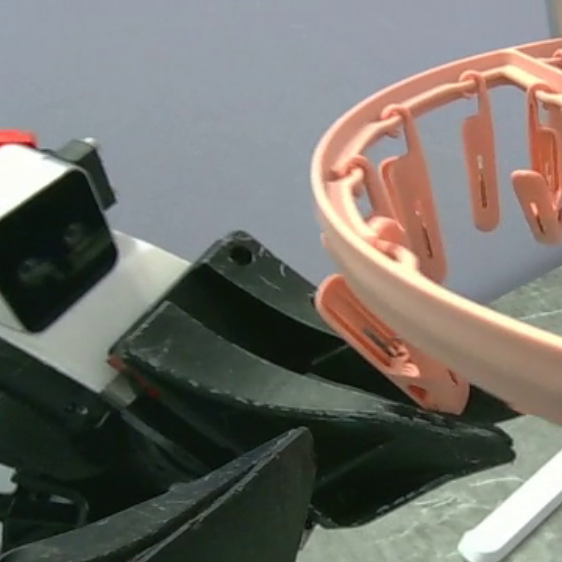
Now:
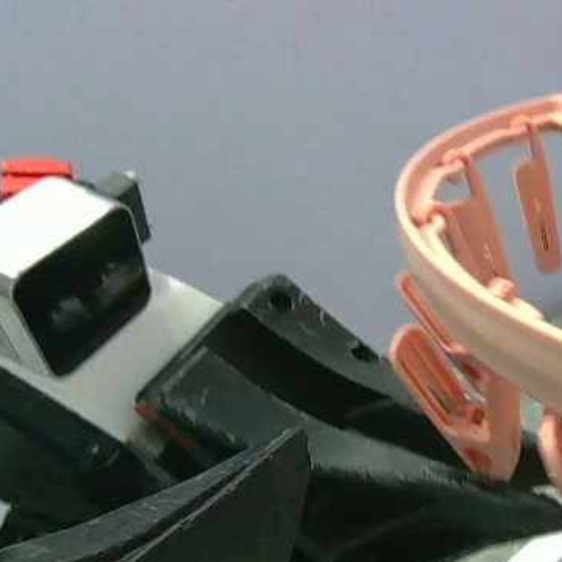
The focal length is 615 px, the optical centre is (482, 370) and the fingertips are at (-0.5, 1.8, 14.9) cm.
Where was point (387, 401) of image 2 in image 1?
[343, 346]
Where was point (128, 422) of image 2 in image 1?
[102, 373]
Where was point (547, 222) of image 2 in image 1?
[487, 178]
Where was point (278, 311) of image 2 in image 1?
[238, 264]
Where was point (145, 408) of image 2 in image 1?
[116, 359]
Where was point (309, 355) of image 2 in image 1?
[269, 304]
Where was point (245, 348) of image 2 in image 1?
[207, 301]
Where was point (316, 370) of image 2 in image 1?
[275, 319]
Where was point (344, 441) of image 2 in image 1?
[302, 385]
